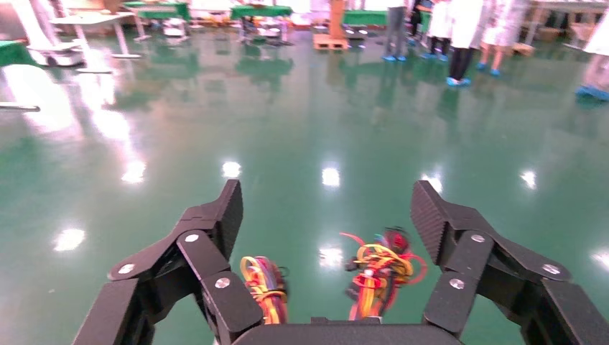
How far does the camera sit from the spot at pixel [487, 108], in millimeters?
2800 mm.
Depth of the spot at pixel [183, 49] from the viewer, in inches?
166.8 in.
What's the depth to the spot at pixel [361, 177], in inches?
80.5 in.
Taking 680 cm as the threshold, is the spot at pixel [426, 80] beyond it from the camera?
No.
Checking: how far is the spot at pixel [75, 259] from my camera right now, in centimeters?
153.0 cm.
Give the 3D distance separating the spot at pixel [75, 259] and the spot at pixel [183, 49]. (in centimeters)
348.8 cm.
